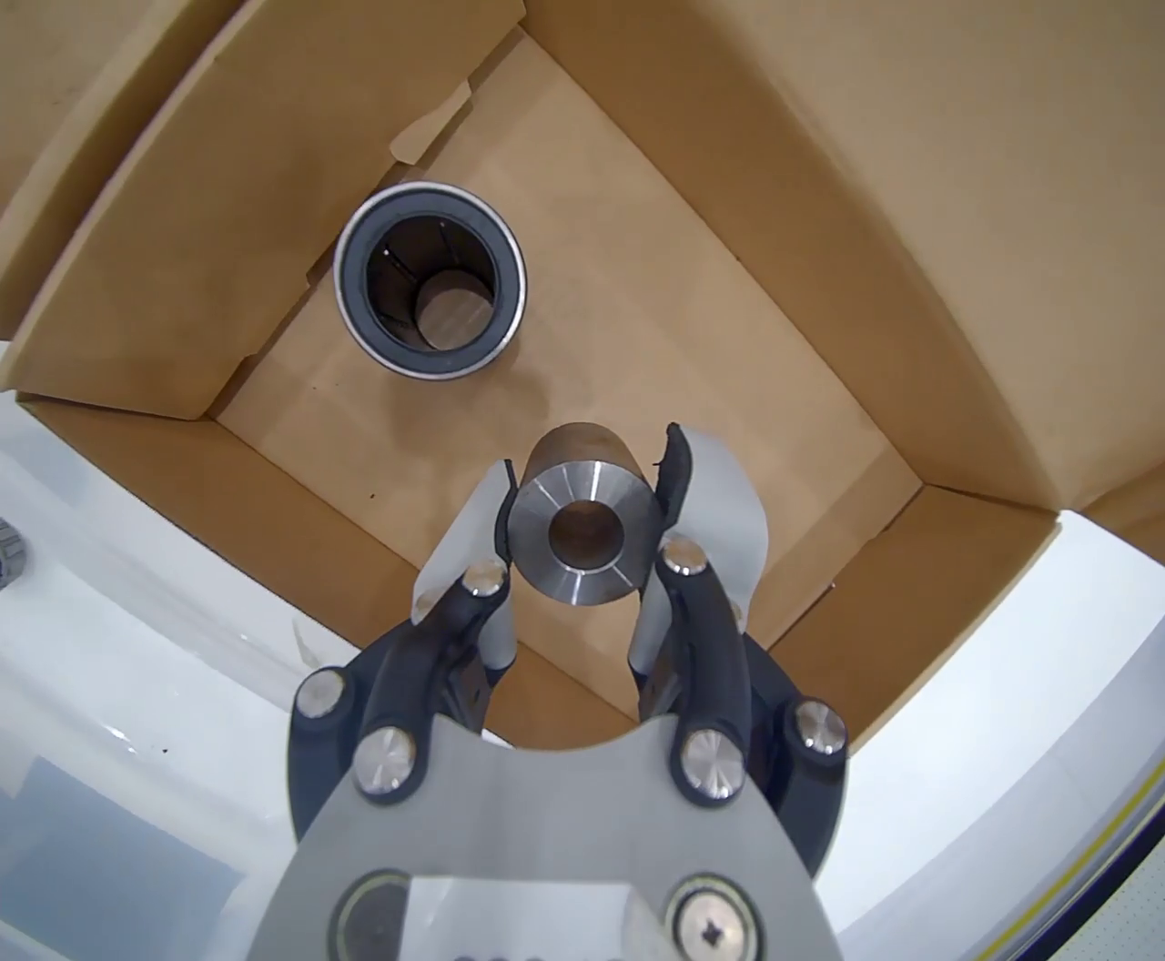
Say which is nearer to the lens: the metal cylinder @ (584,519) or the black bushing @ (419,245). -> Closer: the metal cylinder
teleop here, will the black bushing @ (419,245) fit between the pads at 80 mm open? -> yes
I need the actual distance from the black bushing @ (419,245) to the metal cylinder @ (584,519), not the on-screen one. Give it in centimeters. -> approx 9.9 cm
